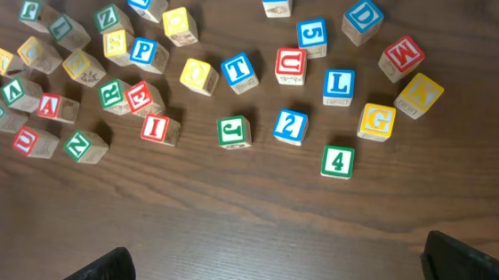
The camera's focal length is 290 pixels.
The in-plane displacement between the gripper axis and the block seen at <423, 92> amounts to 15 cm to the right and 1 cm up.
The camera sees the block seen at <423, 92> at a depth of 28 cm.
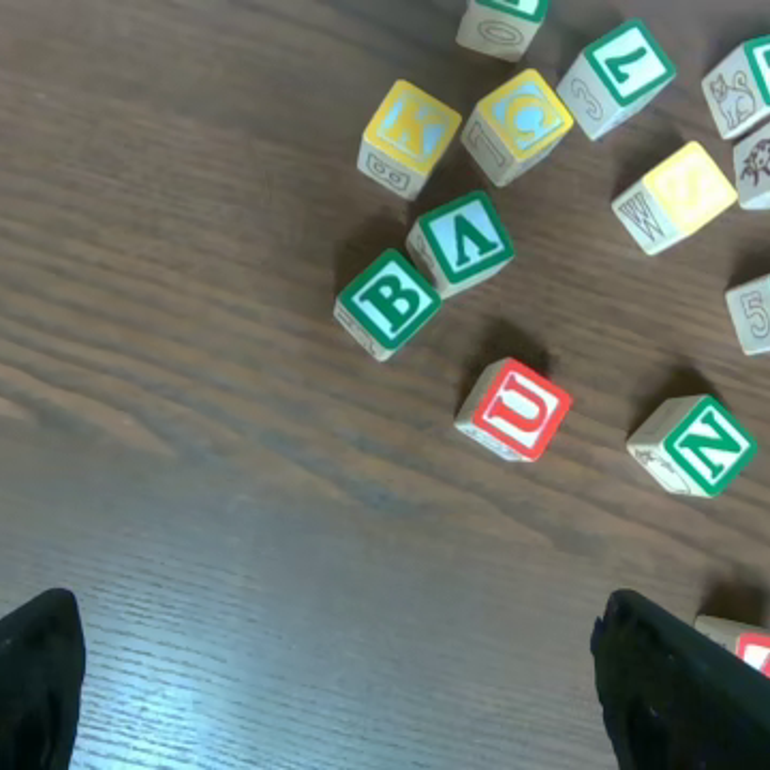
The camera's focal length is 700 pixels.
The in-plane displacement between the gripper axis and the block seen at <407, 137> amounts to 3 cm to the right and 4 cm up.
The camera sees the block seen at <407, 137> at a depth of 27 cm.
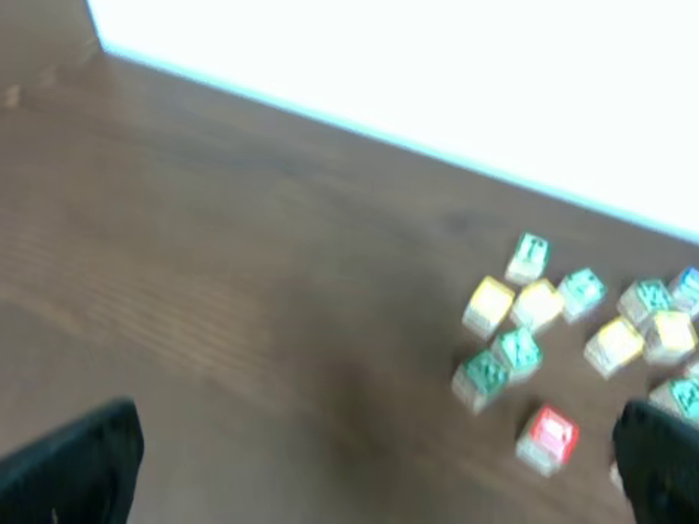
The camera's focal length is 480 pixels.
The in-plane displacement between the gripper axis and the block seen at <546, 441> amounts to 13 cm to the right and 20 cm down.
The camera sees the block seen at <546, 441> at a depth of 35 cm.
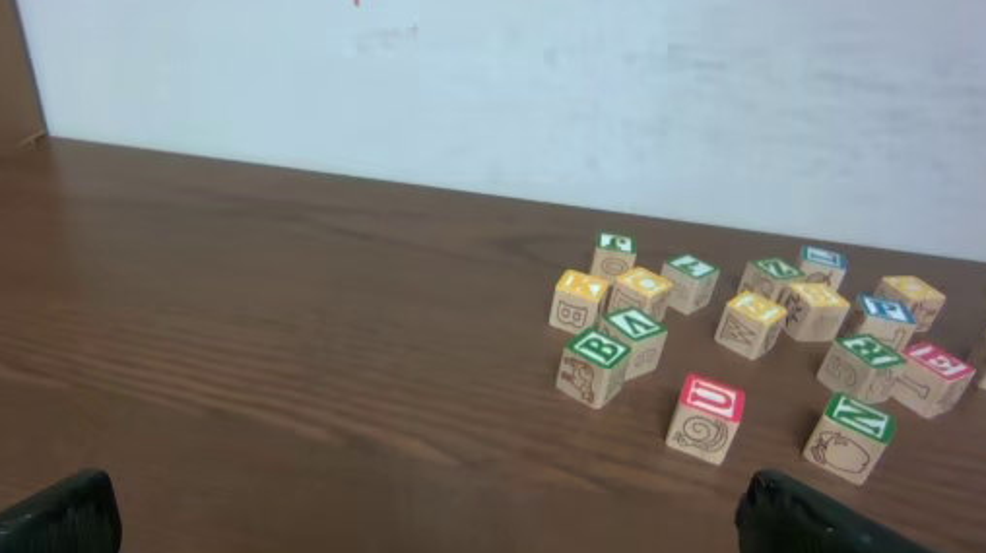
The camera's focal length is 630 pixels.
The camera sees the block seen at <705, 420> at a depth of 32 cm.
